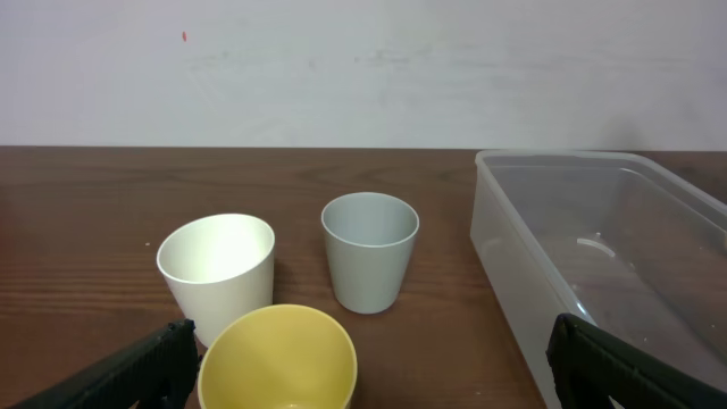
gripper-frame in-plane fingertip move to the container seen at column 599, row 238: Right 26.6 cm / down 14.5 cm.
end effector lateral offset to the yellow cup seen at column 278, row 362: Left 5.3 cm.
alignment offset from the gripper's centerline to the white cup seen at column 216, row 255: Left 11.9 cm / down 9.2 cm.
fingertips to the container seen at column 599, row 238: 41.9 cm.
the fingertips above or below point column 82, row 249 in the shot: Below.
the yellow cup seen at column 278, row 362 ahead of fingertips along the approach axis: 9.0 cm.
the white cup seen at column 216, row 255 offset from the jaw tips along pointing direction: 17.5 cm.
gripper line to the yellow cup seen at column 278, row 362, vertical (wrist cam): Down 11.5 cm.
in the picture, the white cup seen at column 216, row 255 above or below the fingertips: Above.
